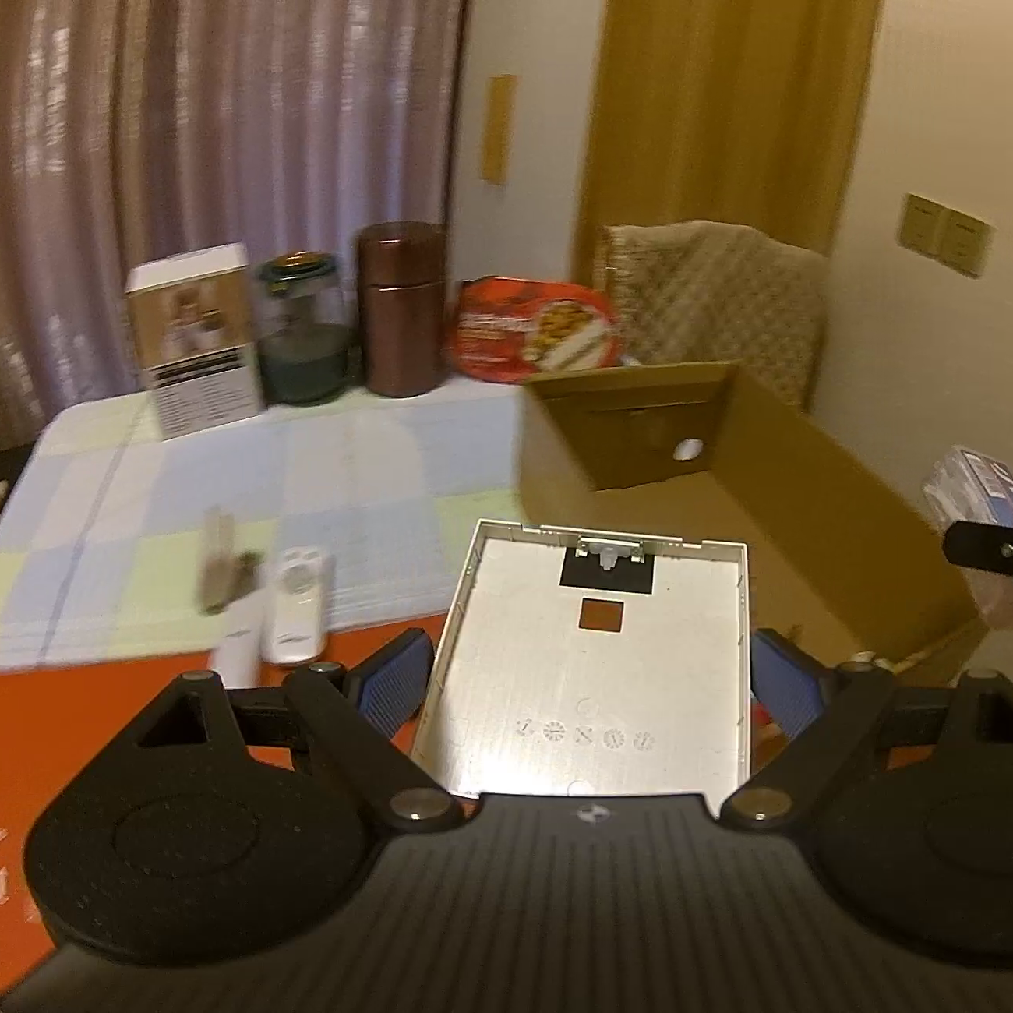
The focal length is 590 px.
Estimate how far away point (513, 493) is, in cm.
54.9
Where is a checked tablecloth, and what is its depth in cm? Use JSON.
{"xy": [217, 484], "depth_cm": 49.5}
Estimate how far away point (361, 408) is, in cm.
63.4
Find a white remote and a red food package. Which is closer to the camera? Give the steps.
White remote: pixel (295, 605), depth ≈ 38.8 cm
Red food package: pixel (537, 328), depth ≈ 68.4 cm
Comparison: 38.8 < 68.4
Answer: white remote
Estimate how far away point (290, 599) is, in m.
0.390
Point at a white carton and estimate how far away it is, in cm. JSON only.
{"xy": [194, 336], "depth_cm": 49.7}
